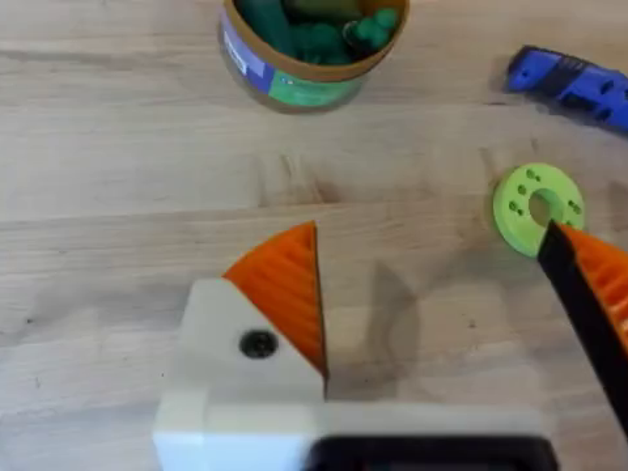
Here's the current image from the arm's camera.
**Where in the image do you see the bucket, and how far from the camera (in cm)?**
310,52, 38.1 centimetres

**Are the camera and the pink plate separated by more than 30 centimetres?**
I'd need a view that shows the pink plate, and this one doesn't.

